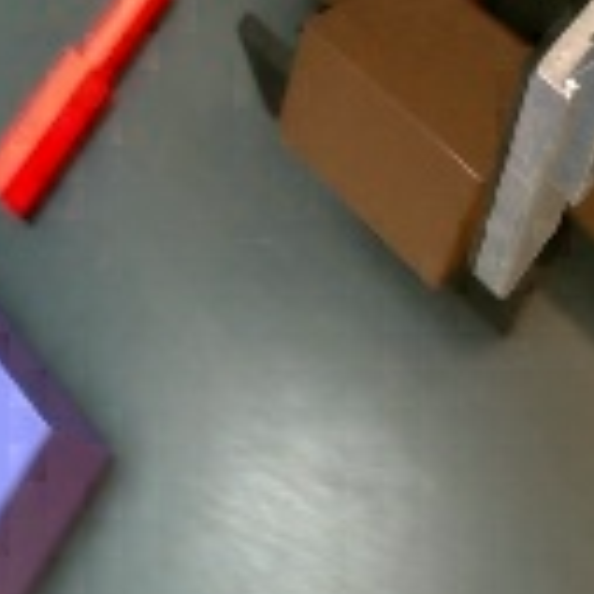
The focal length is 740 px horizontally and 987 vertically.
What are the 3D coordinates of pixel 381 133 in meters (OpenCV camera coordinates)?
(0.023, -0.034, 0.198)

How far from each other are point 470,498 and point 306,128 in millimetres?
115

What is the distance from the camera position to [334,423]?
272 millimetres

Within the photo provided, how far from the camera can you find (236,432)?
27.8cm

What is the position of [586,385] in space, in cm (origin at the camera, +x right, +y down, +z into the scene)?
(10.2, 2.3, 26.0)

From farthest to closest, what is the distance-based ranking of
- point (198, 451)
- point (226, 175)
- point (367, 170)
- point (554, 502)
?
1. point (226, 175)
2. point (198, 451)
3. point (554, 502)
4. point (367, 170)

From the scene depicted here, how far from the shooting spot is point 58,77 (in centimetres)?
30.1

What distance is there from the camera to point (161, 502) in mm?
277

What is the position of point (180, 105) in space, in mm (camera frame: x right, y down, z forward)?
(-50, -62, 311)

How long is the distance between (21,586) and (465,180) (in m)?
0.19

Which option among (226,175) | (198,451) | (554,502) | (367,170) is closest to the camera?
(367,170)

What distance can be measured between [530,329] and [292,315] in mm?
88

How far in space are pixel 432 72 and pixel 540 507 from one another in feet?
0.40

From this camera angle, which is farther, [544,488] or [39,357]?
[39,357]

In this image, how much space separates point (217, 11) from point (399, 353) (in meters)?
0.14

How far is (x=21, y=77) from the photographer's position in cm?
32.9

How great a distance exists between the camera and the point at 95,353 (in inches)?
11.59

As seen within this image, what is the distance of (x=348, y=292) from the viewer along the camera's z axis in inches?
11.10

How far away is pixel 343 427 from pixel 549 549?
0.250ft

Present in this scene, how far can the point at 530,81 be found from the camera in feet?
0.35

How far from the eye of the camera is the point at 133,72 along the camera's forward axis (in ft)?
1.05

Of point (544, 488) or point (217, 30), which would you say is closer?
point (544, 488)
